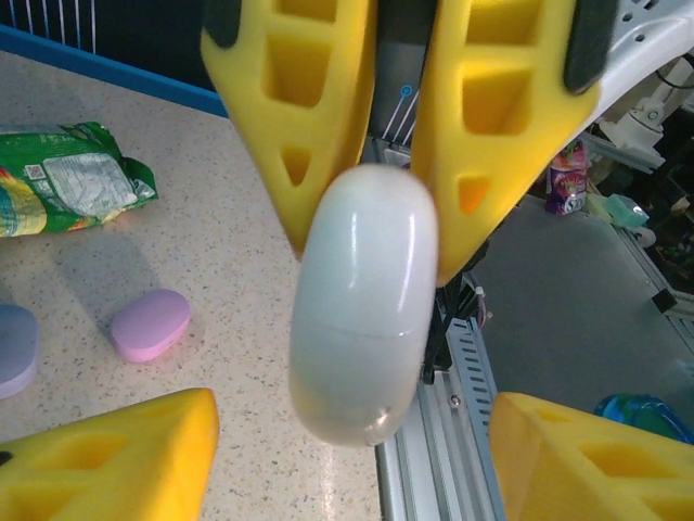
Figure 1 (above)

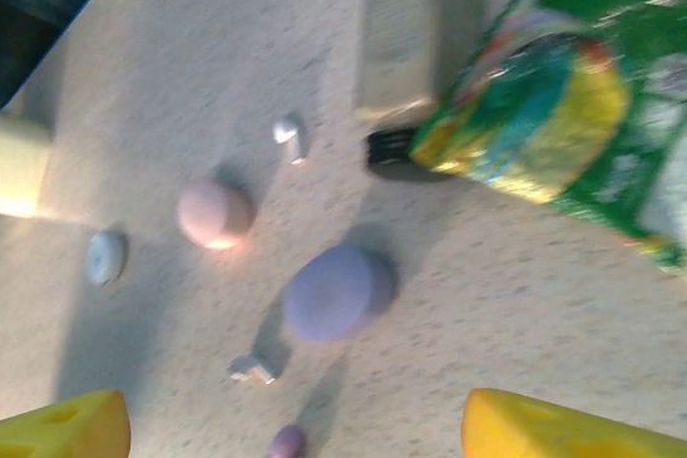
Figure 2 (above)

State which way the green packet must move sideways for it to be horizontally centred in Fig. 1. right
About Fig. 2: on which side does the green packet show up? right
